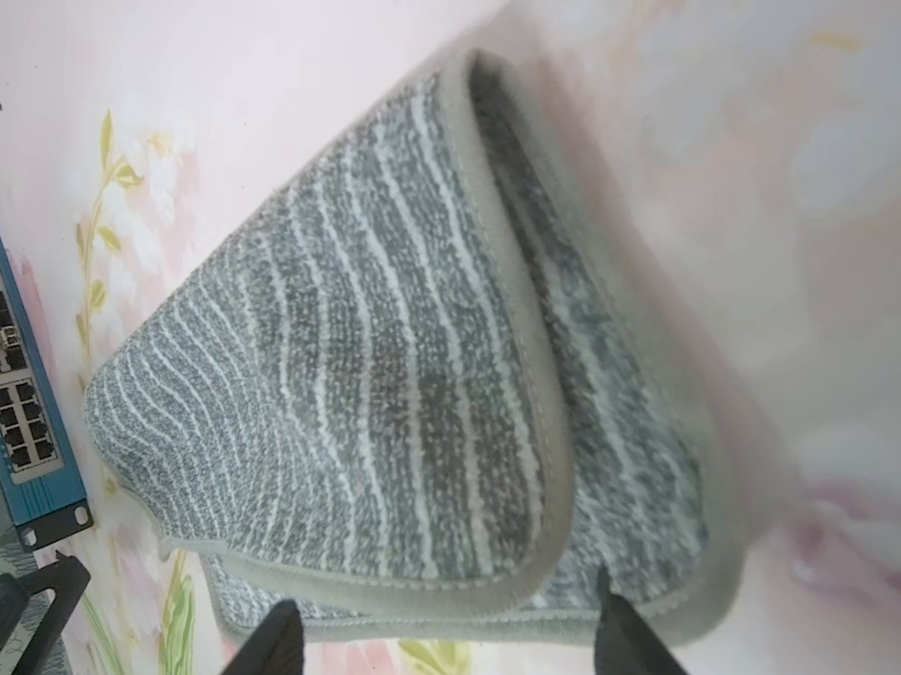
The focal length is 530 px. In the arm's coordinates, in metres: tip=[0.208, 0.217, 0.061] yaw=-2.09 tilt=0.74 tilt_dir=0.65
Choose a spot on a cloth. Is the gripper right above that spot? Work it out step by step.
Cloth: at (385, 417)
Spot straight below the gripper: (547, 542)
Gap right in the picture ≈ -0.046 m
Gap up in the picture ≈ 0.018 m
Picture right, in the arm's axes = (cos(yaw), sin(yaw)) = (cos(-2.09), sin(-2.09)) = (-0.496, -0.868)
Picture up, in the arm's axes = (-sin(yaw), cos(yaw)) = (0.868, -0.496)
Move = gap right × picture right + gap up × picture up = -0.046 × (-0.496, -0.868) + 0.018 × (0.868, -0.496) = (0.038, 0.031) m
Goal = tip + move = (0.208, 0.217) + (0.038, 0.031) = (0.246, 0.248) m
Length of the move = √(0.038² + 0.031²) = 0.049 m
Lined up (within 0.02 m)? 0.049 ≥ 0.02, so no
